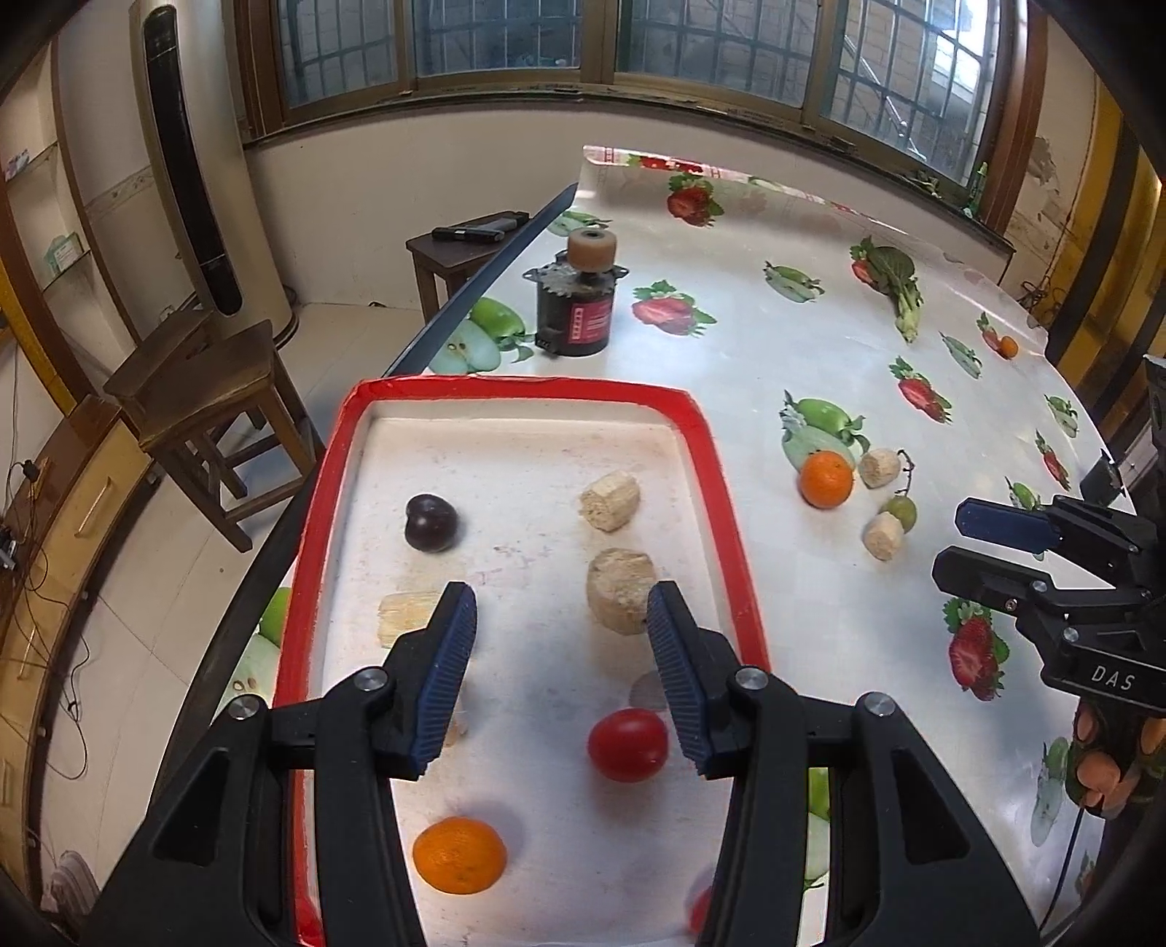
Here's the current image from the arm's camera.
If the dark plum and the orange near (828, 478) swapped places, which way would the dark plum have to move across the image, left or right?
Right.
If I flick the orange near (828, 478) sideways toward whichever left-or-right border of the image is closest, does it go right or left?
Right.
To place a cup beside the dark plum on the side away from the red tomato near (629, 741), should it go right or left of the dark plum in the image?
Left.
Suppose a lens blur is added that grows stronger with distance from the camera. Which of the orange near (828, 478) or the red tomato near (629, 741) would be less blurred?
The red tomato.
